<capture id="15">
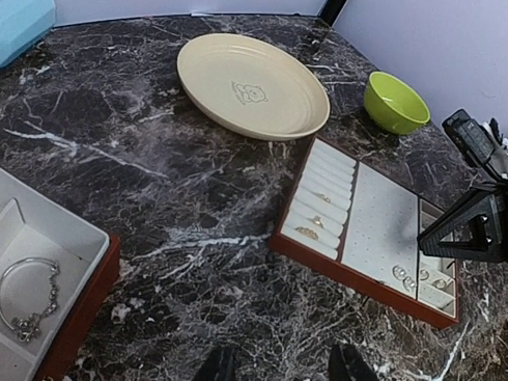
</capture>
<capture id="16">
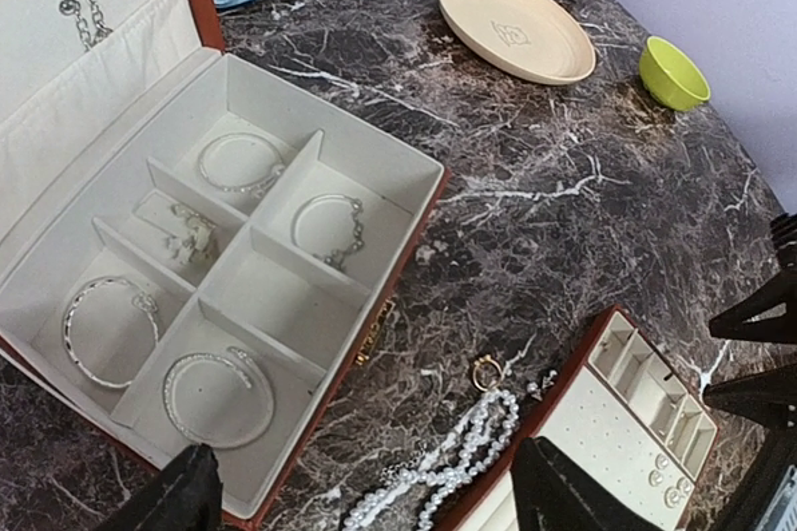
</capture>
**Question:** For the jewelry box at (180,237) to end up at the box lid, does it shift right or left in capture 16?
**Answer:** left

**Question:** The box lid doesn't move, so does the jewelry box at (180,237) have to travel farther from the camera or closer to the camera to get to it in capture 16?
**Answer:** closer

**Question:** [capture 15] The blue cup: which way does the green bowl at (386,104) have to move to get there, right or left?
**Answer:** left

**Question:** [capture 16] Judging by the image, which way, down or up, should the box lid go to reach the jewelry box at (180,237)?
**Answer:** down

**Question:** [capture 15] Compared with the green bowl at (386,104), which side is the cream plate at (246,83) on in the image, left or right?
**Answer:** left

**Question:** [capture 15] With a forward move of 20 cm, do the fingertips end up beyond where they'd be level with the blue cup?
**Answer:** no

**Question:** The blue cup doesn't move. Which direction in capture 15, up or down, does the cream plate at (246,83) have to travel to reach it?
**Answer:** up

